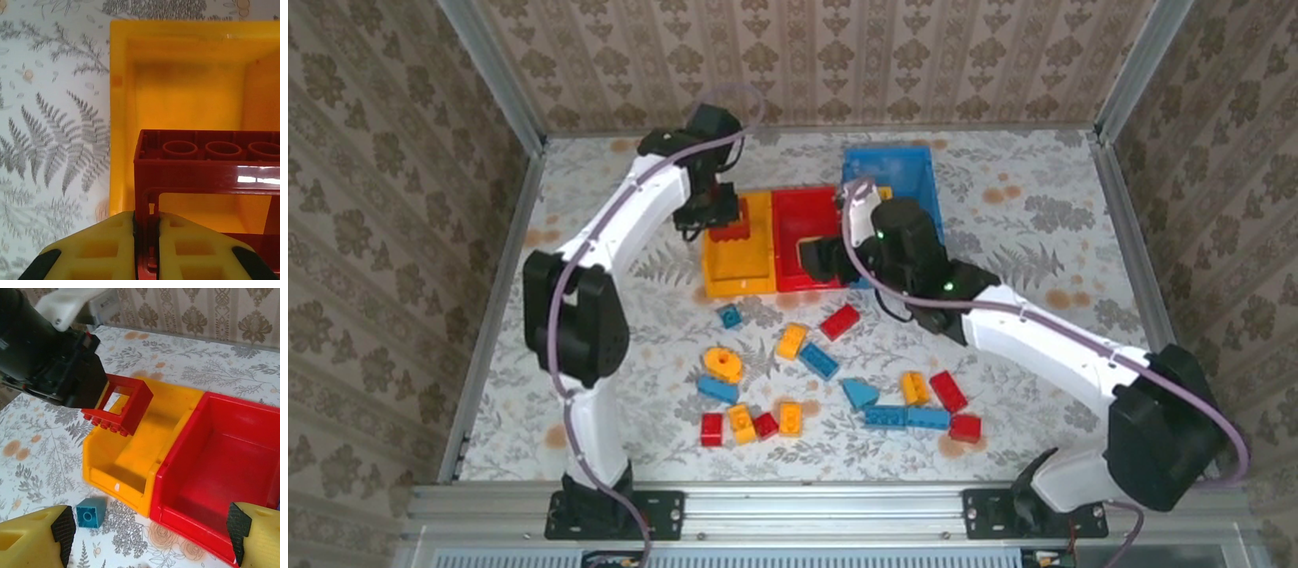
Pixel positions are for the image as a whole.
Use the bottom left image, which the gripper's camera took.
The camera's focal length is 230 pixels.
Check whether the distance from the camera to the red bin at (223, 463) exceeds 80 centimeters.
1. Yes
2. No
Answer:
2.
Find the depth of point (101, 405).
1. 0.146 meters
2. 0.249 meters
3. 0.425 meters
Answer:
2.
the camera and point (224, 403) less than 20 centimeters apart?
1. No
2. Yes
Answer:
1.
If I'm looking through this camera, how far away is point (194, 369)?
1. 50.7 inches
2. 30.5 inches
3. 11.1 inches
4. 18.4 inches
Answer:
4.
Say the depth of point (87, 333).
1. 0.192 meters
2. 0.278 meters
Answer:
1.
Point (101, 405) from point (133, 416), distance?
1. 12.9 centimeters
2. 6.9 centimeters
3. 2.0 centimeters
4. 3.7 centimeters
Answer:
4.
